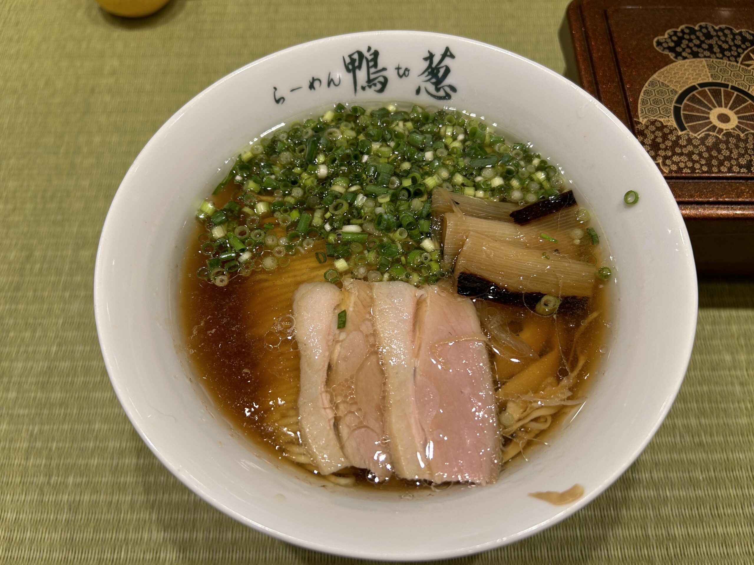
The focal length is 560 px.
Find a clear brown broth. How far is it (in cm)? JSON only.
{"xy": [275, 366], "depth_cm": 18.2}
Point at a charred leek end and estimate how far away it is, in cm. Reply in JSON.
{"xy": [544, 208], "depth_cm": 18.9}
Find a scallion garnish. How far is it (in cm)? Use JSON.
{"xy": [362, 191], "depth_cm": 20.2}
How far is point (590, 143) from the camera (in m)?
0.18
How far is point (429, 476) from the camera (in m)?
0.16
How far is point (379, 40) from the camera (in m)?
0.19
